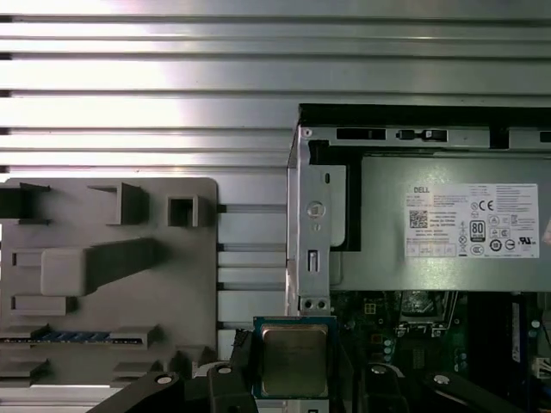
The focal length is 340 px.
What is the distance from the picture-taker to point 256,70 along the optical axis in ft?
1.17

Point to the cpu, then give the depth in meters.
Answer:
(293, 356), 0.148 meters

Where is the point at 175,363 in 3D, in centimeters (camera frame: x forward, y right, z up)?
(31.3, -9.3, -14.2)

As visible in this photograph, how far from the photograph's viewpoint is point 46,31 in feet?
1.17

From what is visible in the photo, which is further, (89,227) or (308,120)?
(89,227)

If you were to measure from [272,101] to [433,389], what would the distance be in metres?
0.31

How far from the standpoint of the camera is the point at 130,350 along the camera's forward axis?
0.34 metres

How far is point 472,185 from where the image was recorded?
19.3 cm

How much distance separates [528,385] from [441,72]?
12.27 inches

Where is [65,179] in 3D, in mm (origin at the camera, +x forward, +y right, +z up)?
(345, -215, 32)

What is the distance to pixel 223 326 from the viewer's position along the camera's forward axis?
34.7 cm

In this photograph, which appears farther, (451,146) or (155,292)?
(155,292)

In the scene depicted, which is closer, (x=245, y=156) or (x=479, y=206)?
(x=479, y=206)

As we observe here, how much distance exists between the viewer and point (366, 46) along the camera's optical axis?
357 millimetres

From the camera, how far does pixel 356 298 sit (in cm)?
33.1

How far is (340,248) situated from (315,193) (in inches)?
1.27

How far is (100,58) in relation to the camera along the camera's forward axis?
0.35 meters

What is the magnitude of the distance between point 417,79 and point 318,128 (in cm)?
23.4
